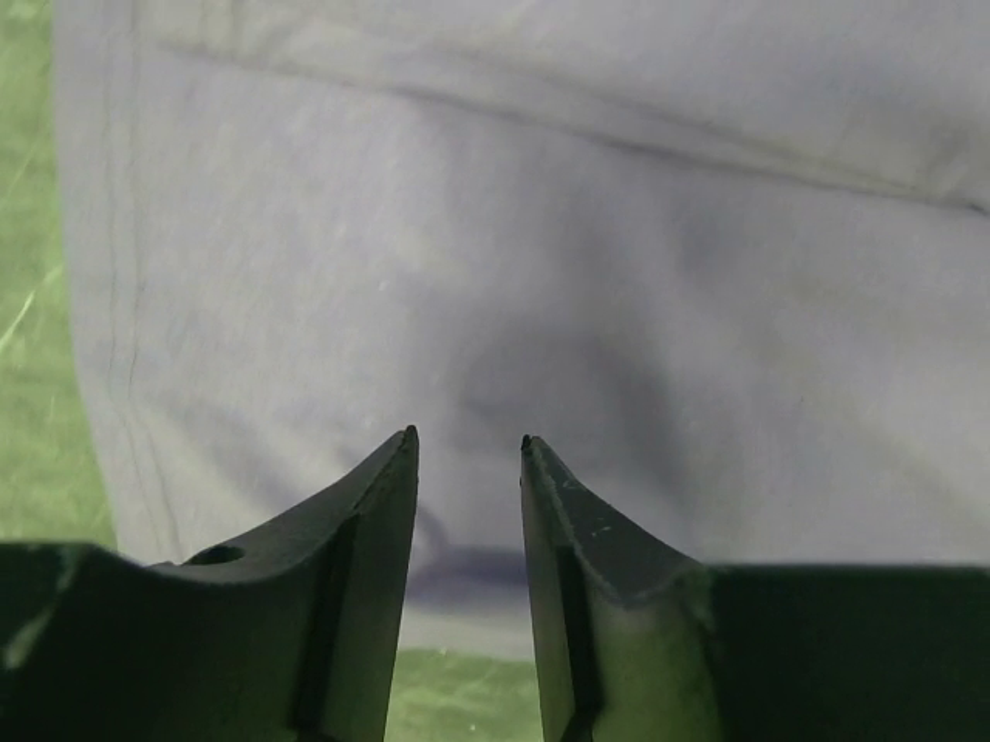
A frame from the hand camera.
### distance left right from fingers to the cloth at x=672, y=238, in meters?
0.051 m right

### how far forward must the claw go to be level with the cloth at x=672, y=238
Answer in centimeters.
4.4 cm

